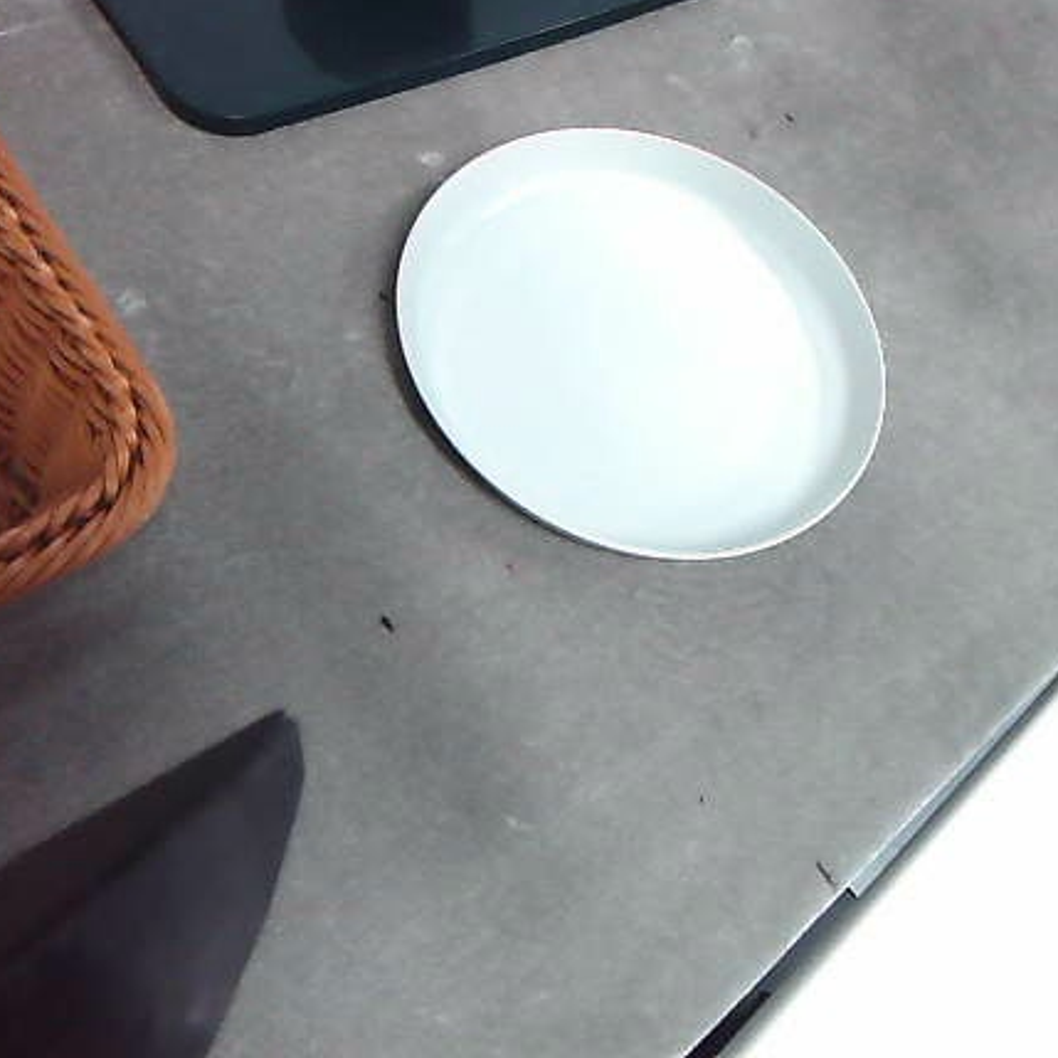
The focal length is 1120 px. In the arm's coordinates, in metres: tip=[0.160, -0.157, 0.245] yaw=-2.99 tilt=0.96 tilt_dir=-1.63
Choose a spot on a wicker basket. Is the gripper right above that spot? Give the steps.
Wicker basket: at (28, 415)
Going straight down, the gripper lands at: (466, 1016)
Error right in the picture ≈ -0.140 m
Error up in the picture ≈ 0.142 m
Picture right, in the arm's axes = (cos(yaw), sin(yaw)) = (cos(-2.99), sin(-2.99)) = (-0.989, -0.151)
Picture up, in the arm's axes = (-sin(yaw), cos(yaw)) = (0.151, -0.989)
Move = error right × picture right + error up × picture up = -0.140 × (-0.989, -0.151) + 0.142 × (0.151, -0.989) = (0.160, -0.119) m
Target = tip + move = (0.160, -0.157) + (0.160, -0.119) = (0.320, -0.276) m
Distance to move = √(0.160² + (-0.119)²) = 0.199 m
Lined up (within 0.02 m)? 0.199 ≥ 0.02, so no
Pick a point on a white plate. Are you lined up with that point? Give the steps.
White plate: at (642, 344)
Going straight down, the gripper lands at: (466, 1016)
Error right in the picture ≈ 0.040 m
Error up in the picture ≈ 0.230 m
Picture right, in the arm's axes = (cos(yaw), sin(yaw)) = (cos(-2.99), sin(-2.99)) = (-0.989, -0.151)
Picture up, in the arm's axes = (-sin(yaw), cos(yaw)) = (0.151, -0.989)
Move = error right × picture right + error up × picture up = 0.040 × (-0.989, -0.151) + 0.230 × (0.151, -0.989) = (-0.005, -0.234) m
Target = tip + move = (0.160, -0.157) + (-0.005, -0.234) = (0.155, -0.391) m
Distance to move = √((-0.005)² + (-0.234)²) = 0.234 m
Lined up (within 0.02 m)? 0.234 ≥ 0.02, so no
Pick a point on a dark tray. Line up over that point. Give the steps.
Dark tray: at (260, 28)
Going straight down, the gripper lands at: (466, 1016)
Error right in the picture ≈ -0.117 m
Error up in the picture ≈ 0.334 m
Picture right, in the arm's axes = (cos(yaw), sin(yaw)) = (cos(-2.99), sin(-2.99)) = (-0.989, -0.151)
Picture up, in the arm's axes = (-sin(yaw), cos(yaw)) = (0.151, -0.989)
Move = error right × picture right + error up × picture up = -0.117 × (-0.989, -0.151) + 0.334 × (0.151, -0.989) = (0.166, -0.313) m
Target = tip + move = (0.160, -0.157) + (0.166, -0.313) = (0.326, -0.470) m
Distance to move = √(0.166² + (-0.313)²) = 0.354 m
Lined up before the move (within 0.02 m)? 0.354 ≥ 0.02, so no
